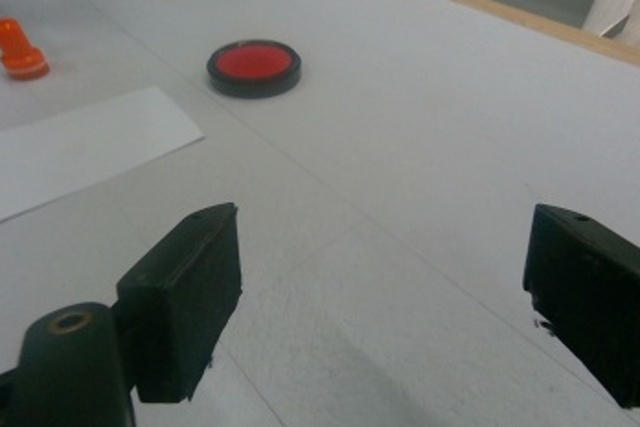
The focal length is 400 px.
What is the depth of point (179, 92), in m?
0.285
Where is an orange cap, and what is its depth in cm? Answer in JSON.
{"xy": [24, 61], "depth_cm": 28.4}
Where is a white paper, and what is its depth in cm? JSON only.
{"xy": [26, 164], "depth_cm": 22.7}
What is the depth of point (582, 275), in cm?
7.8
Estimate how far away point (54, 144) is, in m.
0.240
